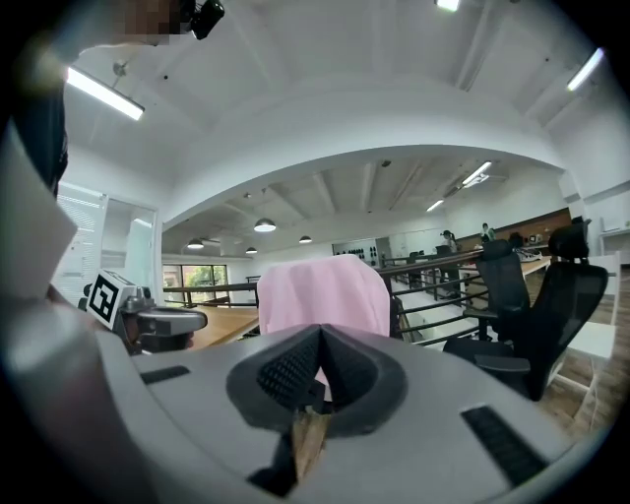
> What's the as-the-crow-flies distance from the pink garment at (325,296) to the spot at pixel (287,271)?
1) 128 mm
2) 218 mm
1)
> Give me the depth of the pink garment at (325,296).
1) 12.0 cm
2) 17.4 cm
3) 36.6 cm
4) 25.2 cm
3)
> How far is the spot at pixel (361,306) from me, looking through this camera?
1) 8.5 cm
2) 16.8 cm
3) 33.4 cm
3)
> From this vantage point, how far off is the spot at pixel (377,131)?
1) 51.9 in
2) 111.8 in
1)
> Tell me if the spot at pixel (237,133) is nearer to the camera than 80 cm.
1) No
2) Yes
1)
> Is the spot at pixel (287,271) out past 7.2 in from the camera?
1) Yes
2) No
1)
